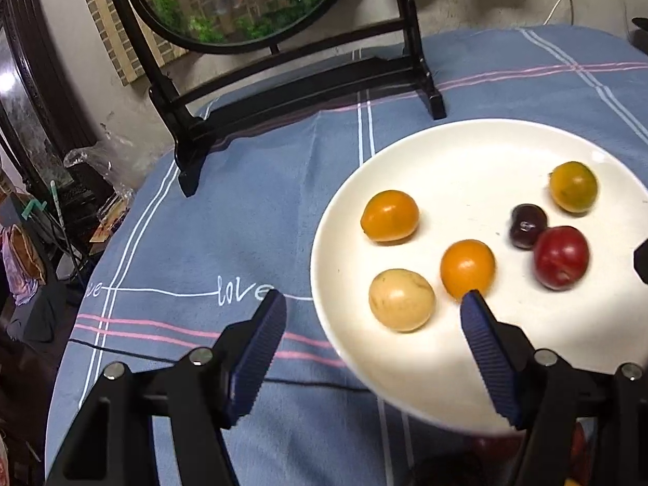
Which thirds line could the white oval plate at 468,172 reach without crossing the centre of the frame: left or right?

right

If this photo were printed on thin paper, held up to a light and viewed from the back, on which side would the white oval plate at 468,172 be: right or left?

left

